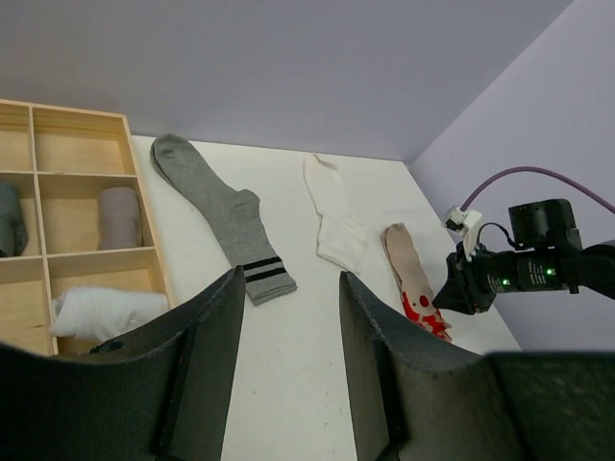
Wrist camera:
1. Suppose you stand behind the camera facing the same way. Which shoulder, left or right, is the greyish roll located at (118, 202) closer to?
left
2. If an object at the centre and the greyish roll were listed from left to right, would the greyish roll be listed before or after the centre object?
before
